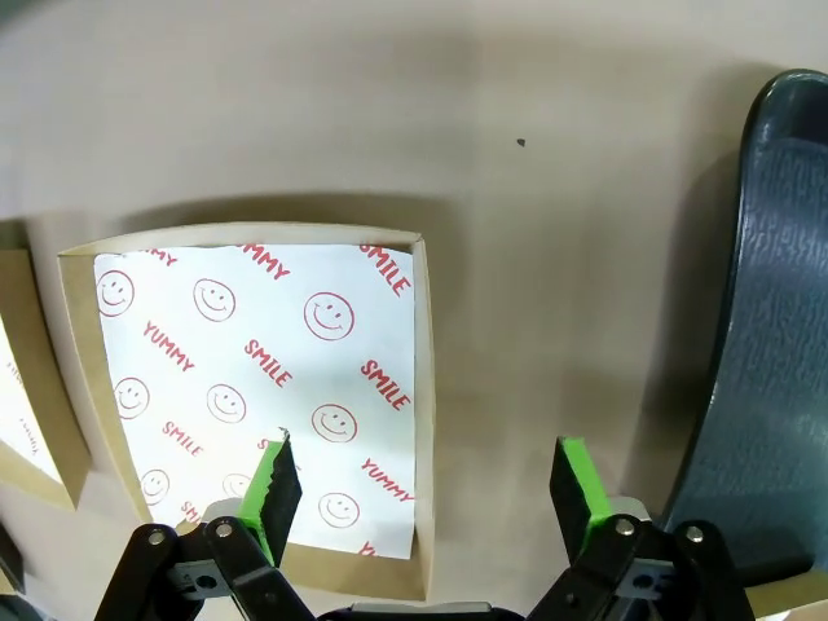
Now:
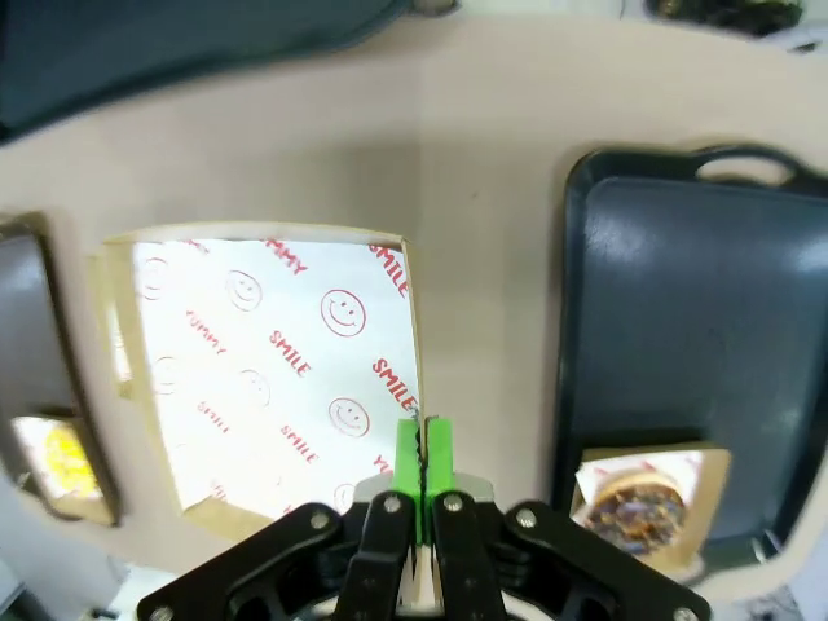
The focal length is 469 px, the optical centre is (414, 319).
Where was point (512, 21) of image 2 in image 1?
out of view
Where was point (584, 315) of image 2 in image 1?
[715, 406]
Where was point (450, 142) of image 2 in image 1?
[469, 20]
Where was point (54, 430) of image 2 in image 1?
out of view
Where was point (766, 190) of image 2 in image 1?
out of view
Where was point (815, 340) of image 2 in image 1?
out of view
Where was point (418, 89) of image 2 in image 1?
out of view
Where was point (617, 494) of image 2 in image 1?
out of view
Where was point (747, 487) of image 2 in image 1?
out of view
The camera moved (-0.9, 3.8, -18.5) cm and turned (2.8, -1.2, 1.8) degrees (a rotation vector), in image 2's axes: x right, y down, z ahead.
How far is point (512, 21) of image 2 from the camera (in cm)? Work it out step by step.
Same point in image 1: out of view, so can't triangulate
Depth by eye ≈ 27.5 cm
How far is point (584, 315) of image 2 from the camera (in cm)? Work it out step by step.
Same point in image 1: (715, 406)
Lens distortion: too large to triangulate
Depth by eye ≈ 32.6 cm
